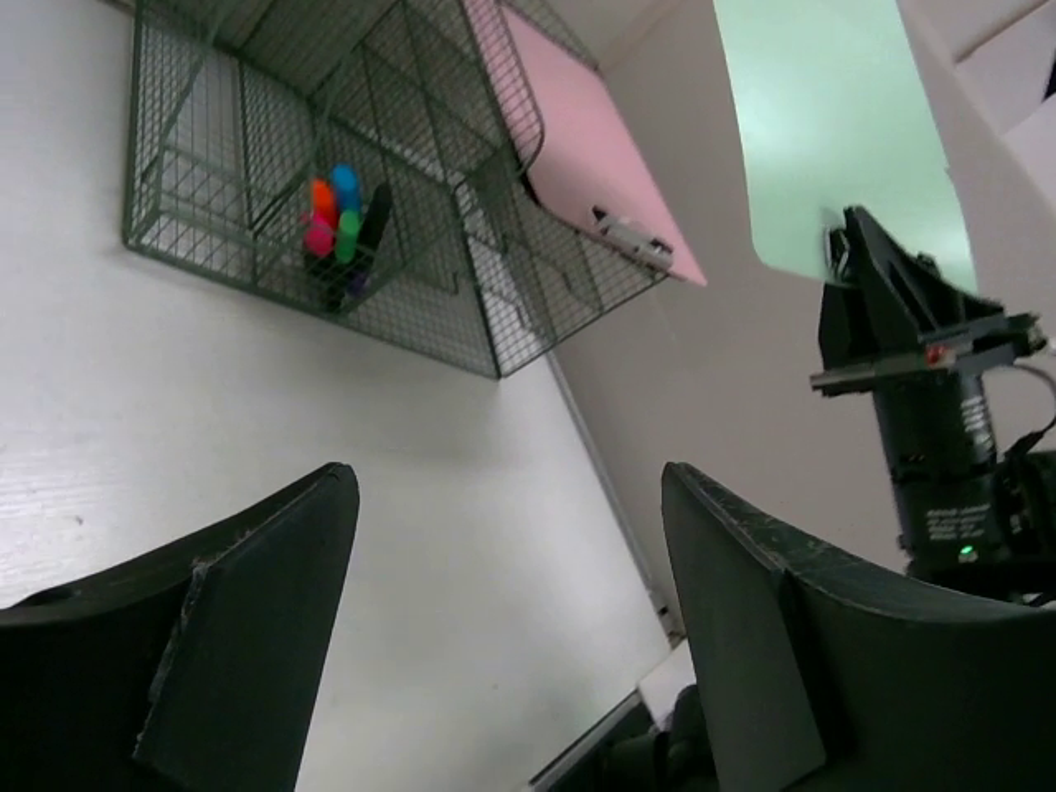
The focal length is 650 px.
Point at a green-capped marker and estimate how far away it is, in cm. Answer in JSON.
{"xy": [350, 221], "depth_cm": 47.6}
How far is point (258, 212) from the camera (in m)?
0.536
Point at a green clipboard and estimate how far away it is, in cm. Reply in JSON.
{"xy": [834, 111], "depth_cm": 36.9}
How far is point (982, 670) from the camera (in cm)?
4.8
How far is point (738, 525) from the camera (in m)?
0.101
